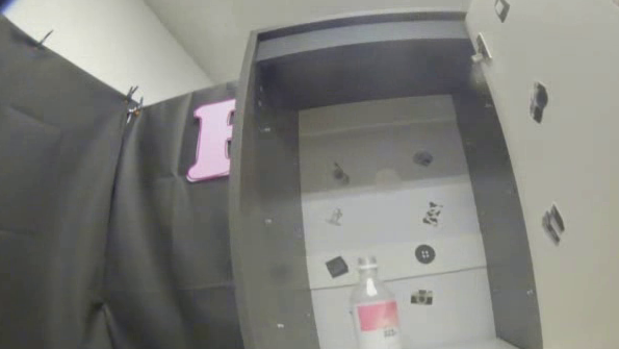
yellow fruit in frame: 0
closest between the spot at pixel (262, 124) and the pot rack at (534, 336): not in the image
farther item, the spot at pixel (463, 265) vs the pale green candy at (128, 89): not found
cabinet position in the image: (268, 274)
